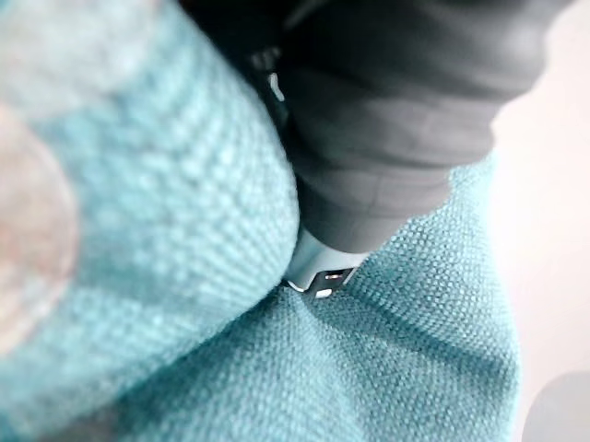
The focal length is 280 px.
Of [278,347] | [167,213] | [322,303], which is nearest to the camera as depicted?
[167,213]

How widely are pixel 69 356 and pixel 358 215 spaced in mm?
65

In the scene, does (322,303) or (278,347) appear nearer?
(278,347)

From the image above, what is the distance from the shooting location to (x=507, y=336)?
92 millimetres

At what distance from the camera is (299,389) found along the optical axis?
73 mm

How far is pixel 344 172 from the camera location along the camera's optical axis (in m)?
0.07

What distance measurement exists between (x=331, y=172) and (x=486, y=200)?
7.7 centimetres

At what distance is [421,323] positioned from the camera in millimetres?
92

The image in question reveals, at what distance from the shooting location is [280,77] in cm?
6.7

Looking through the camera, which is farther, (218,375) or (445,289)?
(445,289)

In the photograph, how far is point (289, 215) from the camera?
7.0 cm

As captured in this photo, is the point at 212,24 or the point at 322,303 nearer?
the point at 212,24

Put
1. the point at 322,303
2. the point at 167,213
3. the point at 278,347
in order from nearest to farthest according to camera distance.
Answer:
the point at 167,213 → the point at 278,347 → the point at 322,303

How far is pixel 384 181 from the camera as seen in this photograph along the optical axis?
70 millimetres

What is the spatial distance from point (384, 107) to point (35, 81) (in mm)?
59

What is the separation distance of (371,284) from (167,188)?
0.07 metres

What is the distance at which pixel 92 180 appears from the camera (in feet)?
0.14

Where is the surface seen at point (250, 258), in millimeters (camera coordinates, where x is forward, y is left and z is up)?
(63, 12, -7)

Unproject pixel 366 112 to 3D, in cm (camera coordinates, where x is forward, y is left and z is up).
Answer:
(6.1, -1.4, 2.5)

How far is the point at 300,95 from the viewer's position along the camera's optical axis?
2.50 inches

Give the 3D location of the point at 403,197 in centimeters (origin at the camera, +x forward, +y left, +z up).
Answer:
(7.2, -2.6, 0.8)

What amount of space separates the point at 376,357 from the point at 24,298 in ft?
0.30

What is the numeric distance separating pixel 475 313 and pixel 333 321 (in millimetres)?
46
